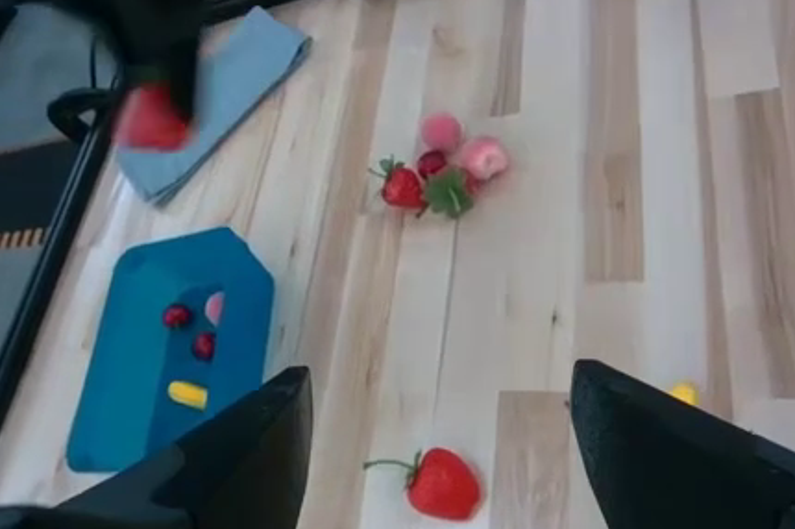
What is the up/down distance the TCP must travel in the tool frame to align with the red strawberry at pixel column 152, row 130?
up: 2.8 cm

Right or left: which way to slide the gripper toward the red strawberry-like berry at pixel column 440, row 479?
right

Tell me the along-axis distance from the gripper's tips to the red strawberry at pixel column 152, row 130.
approx. 18.8 cm

how far forward must the claw go to be level with the red strawberry-like berry at pixel column 440, row 479
approx. 19.8 cm

Quick one: lateral offset from the jaws to the red strawberry at pixel column 152, row 130?
left: 11.8 cm

In image space from the wrist cam, does the gripper go up or down toward the red strawberry-like berry at pixel column 440, row 479?
down

